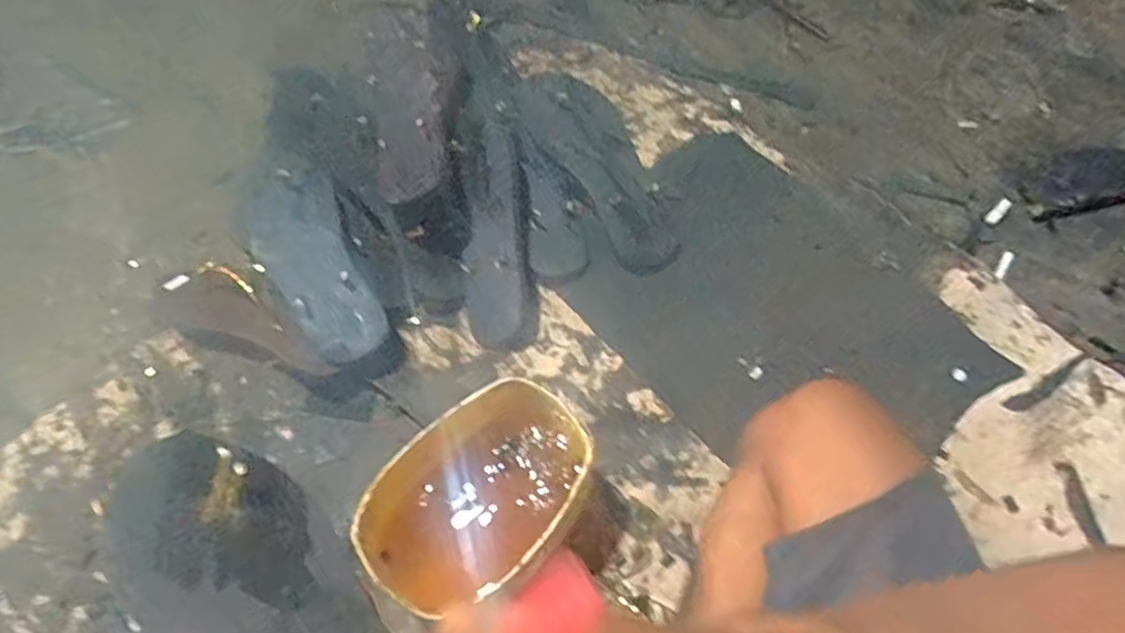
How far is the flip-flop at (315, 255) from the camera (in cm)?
68.8
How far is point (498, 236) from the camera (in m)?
0.701
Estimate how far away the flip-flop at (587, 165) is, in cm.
76.4
